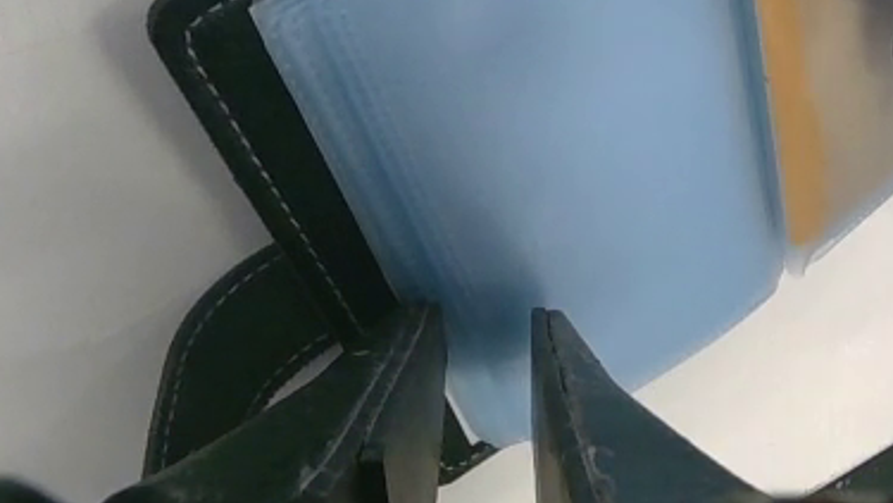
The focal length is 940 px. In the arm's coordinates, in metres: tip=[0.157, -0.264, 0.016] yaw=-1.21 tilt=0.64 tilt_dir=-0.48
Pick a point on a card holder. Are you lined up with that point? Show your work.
Card holder: pixel (496, 89)
Spot straight below the gripper: (481, 317)
Error right in the image ~ 0.002 m
Error up in the image ~ 0.038 m
Image right, in the arm's axes = (cos(yaw), sin(yaw)) = (cos(-1.21), sin(-1.21)) = (0.353, -0.936)
Image up, in the arm's axes = (-sin(yaw), cos(yaw)) = (0.936, 0.353)
Move = error right * image right + error up * image up = 0.002 * (0.353, -0.936) + 0.038 * (0.936, 0.353) = (0.036, 0.012) m
New position = tip + move = (0.157, -0.264) + (0.036, 0.012) = (0.193, -0.252) m
Length of the move = sqrt(0.036**2 + 0.012**2) = 0.038 m
Lined up (within 0.02 m)? 0.038 >= 0.02, so no
